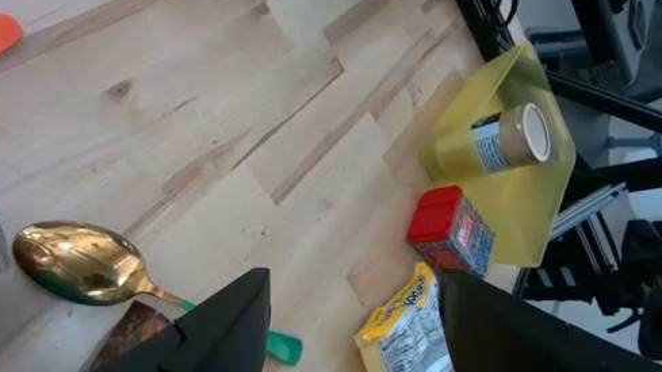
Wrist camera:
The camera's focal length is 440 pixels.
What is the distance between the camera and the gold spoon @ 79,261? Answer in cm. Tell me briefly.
Maybe 22.3 centimeters.
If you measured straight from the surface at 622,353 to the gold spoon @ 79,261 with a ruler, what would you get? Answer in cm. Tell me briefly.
Roughly 23.6 centimeters.
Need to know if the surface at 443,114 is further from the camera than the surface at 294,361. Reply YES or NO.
YES.
